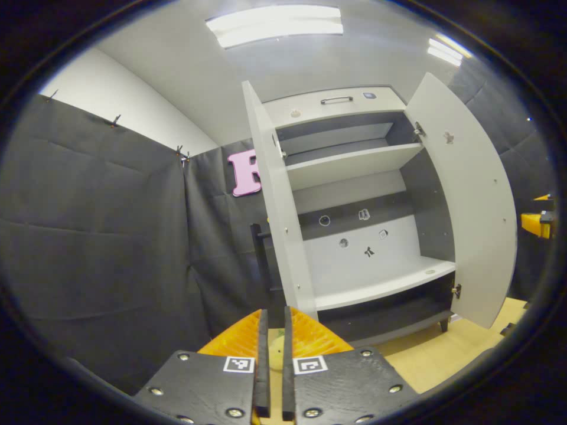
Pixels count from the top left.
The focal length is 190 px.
If I'm looking through this camera, how far away is the spot at (396, 202)? I need it in centimeters.
Answer: 70.0 cm.
Determine the distance from the spot at (299, 264) to the spot at (385, 181). I need it in centimeters.
Answer: 63.1 cm.
Compare the depth of the spot at (316, 128) and the spot at (227, 85); which is closer to the camera?
Answer: The spot at (316, 128).
Need depth of the spot at (299, 264) from the camera. I need it in centimeters.
Answer: 30.9 cm.
When you look at this photo, can you tell me which of the two, the spot at (215, 202) or the spot at (385, 181), is positioned farther away from the camera that took it?
Answer: The spot at (215, 202).
Where along the depth axis is the spot at (253, 209), counting from the camera? I need it in centimeters.
Answer: 104.5 cm.
If you measured straight from the spot at (316, 128) to the spot at (253, 209) with a ruler, what would you get? I need it in centimeters.
Answer: 63.1 cm.
